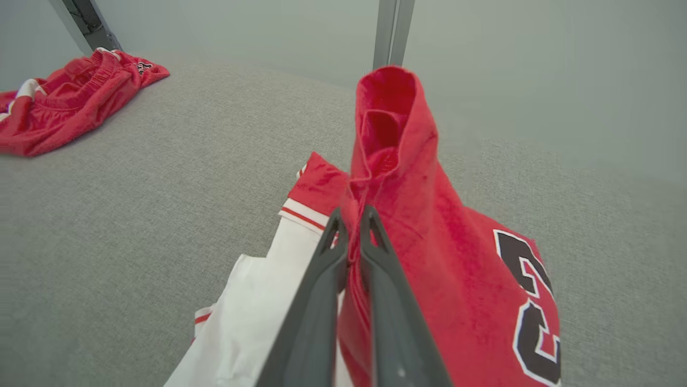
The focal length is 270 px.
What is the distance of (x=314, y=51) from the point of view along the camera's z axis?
0.712 metres

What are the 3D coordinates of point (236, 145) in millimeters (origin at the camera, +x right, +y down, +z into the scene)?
(-122, -55, 305)

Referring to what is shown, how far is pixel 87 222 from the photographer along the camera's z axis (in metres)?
0.242

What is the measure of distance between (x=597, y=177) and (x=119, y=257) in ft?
1.689

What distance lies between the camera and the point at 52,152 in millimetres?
298

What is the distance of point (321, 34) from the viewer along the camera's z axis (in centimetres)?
67.1

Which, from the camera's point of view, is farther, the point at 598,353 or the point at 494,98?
the point at 494,98

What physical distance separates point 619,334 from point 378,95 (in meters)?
0.260

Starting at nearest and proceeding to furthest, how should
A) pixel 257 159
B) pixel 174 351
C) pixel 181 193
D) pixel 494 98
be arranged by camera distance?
pixel 174 351
pixel 181 193
pixel 257 159
pixel 494 98

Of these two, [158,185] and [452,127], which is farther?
[452,127]

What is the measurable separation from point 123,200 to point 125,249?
5.8 cm

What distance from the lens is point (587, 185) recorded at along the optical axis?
0.300 meters

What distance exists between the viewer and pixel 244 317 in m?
0.181

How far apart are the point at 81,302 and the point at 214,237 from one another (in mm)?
112

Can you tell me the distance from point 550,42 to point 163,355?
0.750 m

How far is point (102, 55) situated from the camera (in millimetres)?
360

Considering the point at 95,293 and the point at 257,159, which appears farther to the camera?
the point at 257,159

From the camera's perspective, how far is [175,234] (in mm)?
233

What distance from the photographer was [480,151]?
12.75 inches

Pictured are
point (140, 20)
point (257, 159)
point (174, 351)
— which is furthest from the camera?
point (140, 20)

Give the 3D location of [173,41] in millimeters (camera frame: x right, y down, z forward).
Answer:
(-570, -512, 869)

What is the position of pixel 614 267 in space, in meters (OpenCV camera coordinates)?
(0.246, 0.067, 0.230)

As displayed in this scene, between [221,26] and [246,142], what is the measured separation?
668mm
